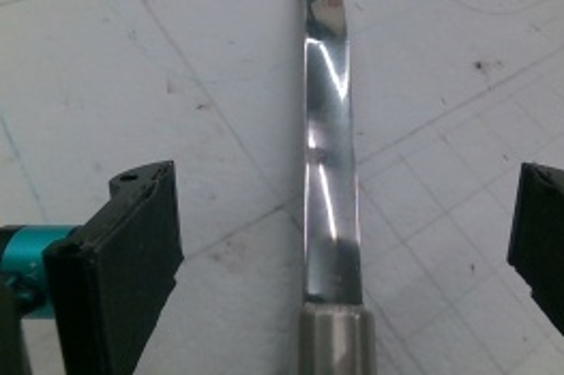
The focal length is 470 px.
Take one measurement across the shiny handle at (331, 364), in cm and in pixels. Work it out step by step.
Real size ~ 1.7 cm
Endpoints: (297, 364), (374, 364)
Apparent size = 374 - 297 = 77 px
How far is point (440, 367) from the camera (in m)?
0.134
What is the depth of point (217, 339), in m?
0.130
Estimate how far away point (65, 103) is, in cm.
16.1
